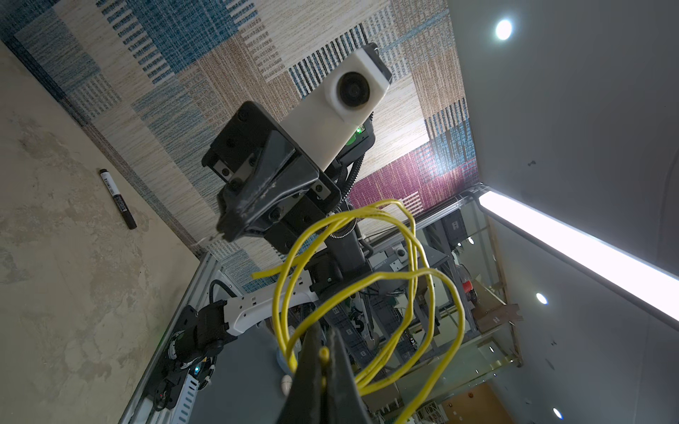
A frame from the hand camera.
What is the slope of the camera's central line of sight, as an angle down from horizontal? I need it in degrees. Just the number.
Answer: 3
